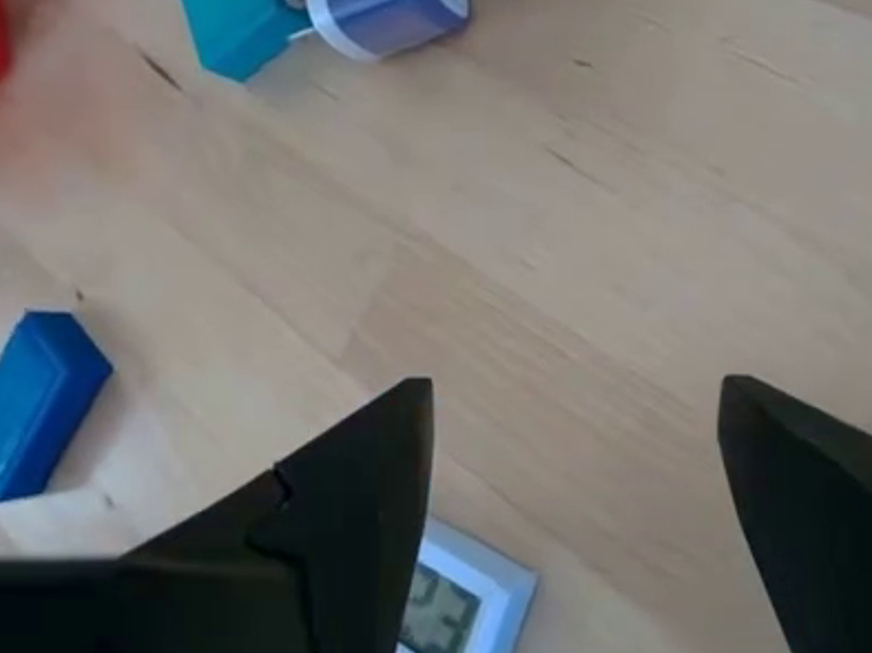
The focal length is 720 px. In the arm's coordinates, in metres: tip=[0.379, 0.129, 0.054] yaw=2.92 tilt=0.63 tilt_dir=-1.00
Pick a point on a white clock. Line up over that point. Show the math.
White clock: pixel (454, 612)
Spot straight below the gripper: (695, 387)
Error right in the image ≈ -0.056 m
Error up in the image ≈ -0.057 m
Image right, in the arm's axes = (cos(yaw), sin(yaw)) = (cos(2.92), sin(2.92)) = (-0.976, 0.220)
Image up, in the arm's axes = (-sin(yaw), cos(yaw)) = (-0.220, -0.976)
Move = error right · image right + error up · image up = -0.056 · (-0.976, 0.220) + (-0.057) · (-0.220, -0.976) = (0.067, 0.043) m
New position = tip + move = (0.379, 0.129) + (0.067, 0.043) = (0.446, 0.172) m
Distance to move = √(0.067² + 0.043²) = 0.080 m
Lined up before the move (within 0.02 m)? 0.080 ≥ 0.02, so no
